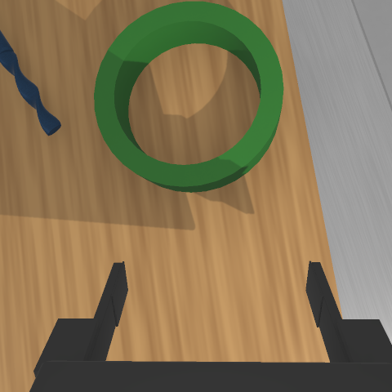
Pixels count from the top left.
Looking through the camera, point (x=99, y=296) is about 22.4 cm away.
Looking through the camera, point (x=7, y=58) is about 24.0 cm away.
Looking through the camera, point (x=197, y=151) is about 22.5 cm away.
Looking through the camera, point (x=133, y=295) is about 22.1 cm away.
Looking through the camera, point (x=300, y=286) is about 20.9 cm away.
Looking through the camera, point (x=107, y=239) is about 22.7 cm away.
